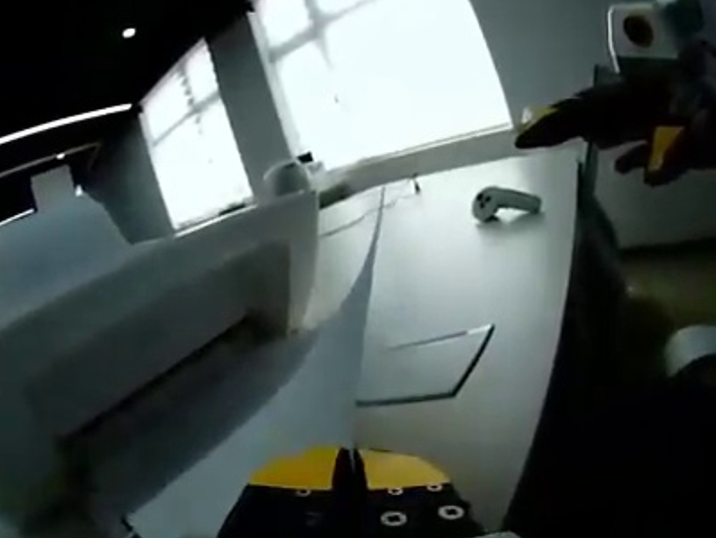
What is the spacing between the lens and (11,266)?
350 millimetres

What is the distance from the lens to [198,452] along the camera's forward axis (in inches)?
8.52

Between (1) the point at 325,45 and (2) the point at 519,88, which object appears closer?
(2) the point at 519,88

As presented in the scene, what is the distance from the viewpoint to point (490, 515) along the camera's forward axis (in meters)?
0.138

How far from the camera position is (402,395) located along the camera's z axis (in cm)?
25.3

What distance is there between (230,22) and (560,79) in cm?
286.4

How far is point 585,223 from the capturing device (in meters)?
0.553

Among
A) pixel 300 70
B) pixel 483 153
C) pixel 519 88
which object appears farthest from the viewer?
pixel 300 70

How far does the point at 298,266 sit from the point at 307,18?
296.1 cm

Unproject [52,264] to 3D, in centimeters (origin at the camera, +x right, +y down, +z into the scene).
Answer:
(-41.1, -0.7, 39.3)

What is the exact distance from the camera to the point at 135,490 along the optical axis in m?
0.186

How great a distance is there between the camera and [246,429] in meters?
0.233

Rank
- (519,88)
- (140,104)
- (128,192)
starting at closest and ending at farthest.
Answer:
(519,88)
(140,104)
(128,192)

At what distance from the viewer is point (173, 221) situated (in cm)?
470.1

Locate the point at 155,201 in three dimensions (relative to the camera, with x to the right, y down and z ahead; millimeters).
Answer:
(-2812, -948, 4714)

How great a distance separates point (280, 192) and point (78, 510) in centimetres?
268.2

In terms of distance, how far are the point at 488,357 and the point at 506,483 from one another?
0.118 m

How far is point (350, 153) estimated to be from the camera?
287.3cm

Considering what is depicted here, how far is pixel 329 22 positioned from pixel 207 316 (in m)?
2.873

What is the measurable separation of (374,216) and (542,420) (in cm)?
92.9

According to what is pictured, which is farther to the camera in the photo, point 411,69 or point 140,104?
point 140,104

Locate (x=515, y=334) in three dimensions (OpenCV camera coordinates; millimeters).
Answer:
(125, 51, 280)

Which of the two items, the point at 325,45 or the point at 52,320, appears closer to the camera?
the point at 52,320
